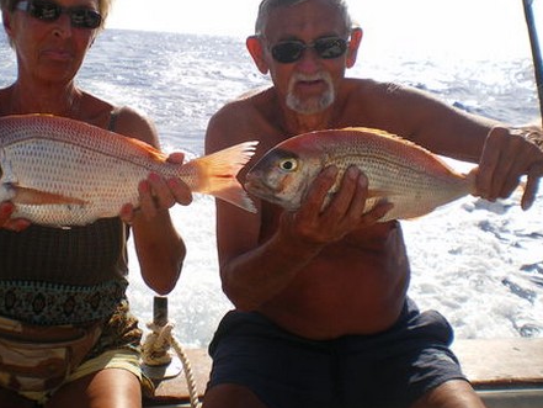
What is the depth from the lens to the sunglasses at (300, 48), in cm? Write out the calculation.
Opposite edges: (270, 53), (348, 45)
True span parallel to the image plane ≈ 14.2 cm
Span in the image = √((348 − 270)² + (53 − 45)²) = 78 px
Focal length ≈ 810 px
Distance from the camera = focal length × true span ÷ span in the image = 810 × 14.2 ÷ 78 = 147.5 cm
